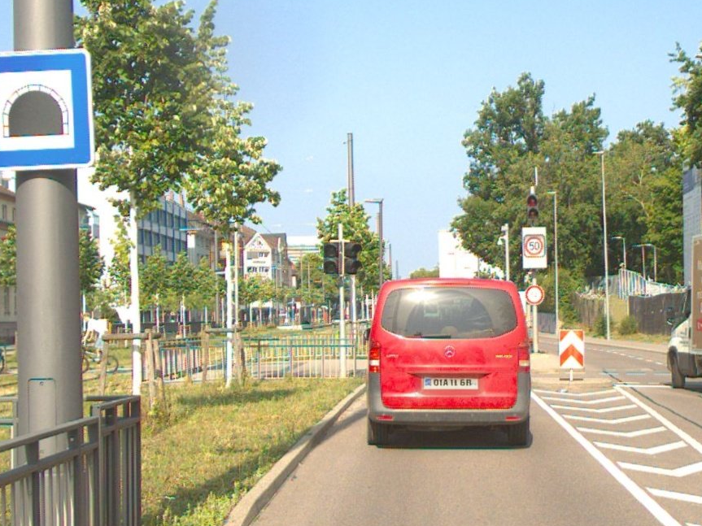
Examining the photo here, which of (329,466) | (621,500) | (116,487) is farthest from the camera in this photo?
(329,466)

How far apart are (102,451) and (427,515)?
11.1 feet

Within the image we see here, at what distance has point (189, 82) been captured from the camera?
1731 cm

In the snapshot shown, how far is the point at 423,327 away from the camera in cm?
1408

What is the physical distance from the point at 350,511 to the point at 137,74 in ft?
28.7

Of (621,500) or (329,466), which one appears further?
(329,466)

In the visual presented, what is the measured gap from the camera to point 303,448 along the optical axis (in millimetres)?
13745

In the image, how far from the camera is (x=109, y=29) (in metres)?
16.9

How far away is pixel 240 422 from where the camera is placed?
17.3 meters

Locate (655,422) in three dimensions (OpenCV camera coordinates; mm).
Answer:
(4155, 2079, 17675)

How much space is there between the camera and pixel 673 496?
10.6 m

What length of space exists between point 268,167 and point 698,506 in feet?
55.1

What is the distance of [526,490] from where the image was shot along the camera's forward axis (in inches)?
437

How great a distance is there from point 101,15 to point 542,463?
7.83 meters

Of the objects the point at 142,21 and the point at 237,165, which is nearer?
the point at 142,21

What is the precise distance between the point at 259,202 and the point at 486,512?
17.0 metres

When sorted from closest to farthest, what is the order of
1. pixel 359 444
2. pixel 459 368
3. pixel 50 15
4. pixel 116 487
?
1. pixel 116 487
2. pixel 459 368
3. pixel 359 444
4. pixel 50 15

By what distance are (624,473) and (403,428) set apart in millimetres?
3438

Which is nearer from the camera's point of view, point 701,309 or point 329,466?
point 329,466

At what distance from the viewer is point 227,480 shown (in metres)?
10.9

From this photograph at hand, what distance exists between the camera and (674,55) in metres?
58.6

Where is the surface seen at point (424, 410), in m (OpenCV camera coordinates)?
(0.79, 1.51, 14.05)

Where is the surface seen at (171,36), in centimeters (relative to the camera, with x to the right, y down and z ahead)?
(-229, -277, 1723)
